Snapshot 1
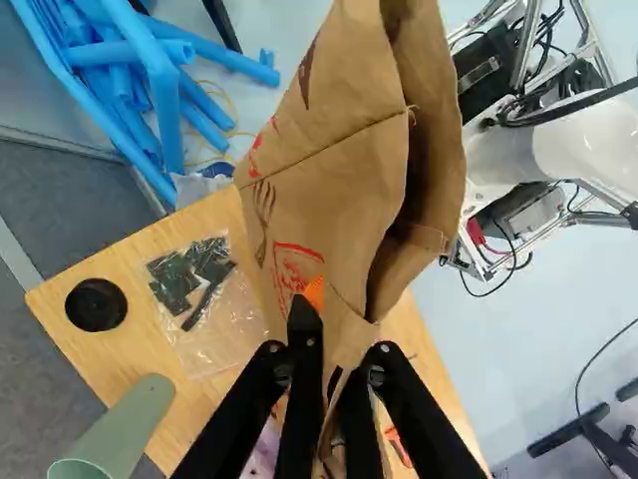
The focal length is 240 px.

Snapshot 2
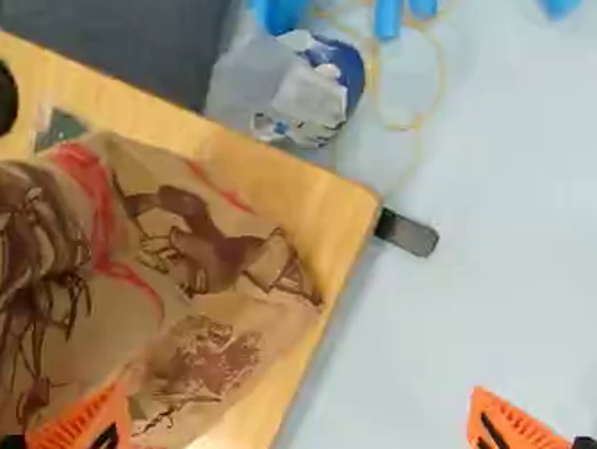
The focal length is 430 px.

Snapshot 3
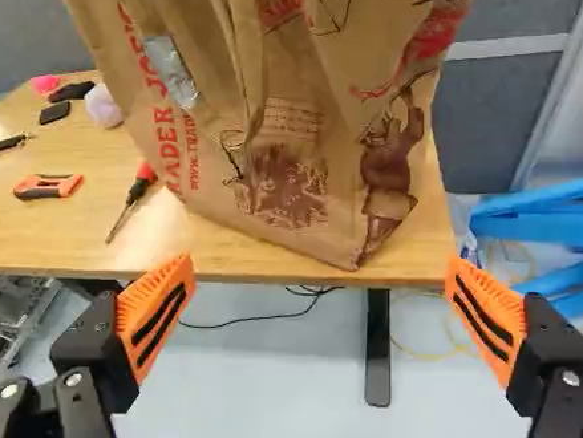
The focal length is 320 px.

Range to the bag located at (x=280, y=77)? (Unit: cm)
25.5 cm

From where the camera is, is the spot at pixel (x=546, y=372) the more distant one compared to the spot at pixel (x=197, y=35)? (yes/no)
no

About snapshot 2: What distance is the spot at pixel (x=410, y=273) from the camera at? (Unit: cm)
102.3 cm

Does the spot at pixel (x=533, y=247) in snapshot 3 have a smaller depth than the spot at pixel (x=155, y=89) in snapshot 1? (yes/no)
no

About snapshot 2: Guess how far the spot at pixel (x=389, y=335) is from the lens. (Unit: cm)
104.2 cm

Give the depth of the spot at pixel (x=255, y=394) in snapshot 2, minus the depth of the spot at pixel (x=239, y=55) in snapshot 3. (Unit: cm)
17.3 cm

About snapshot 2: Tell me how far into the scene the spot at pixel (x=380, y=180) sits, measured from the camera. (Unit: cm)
105.7 cm

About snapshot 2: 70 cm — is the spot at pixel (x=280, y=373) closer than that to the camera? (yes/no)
yes

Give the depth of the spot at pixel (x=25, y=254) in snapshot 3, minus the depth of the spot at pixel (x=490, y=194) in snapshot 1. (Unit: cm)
-9.4 cm

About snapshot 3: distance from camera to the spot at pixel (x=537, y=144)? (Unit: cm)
84.7 cm

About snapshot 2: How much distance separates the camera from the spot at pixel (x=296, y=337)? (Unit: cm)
36.4 cm

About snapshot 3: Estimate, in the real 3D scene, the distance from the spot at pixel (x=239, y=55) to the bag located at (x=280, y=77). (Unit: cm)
4.6 cm

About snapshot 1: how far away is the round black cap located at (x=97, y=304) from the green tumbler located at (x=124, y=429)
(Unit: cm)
19.4 cm

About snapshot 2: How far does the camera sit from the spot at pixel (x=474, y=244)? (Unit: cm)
96.9 cm

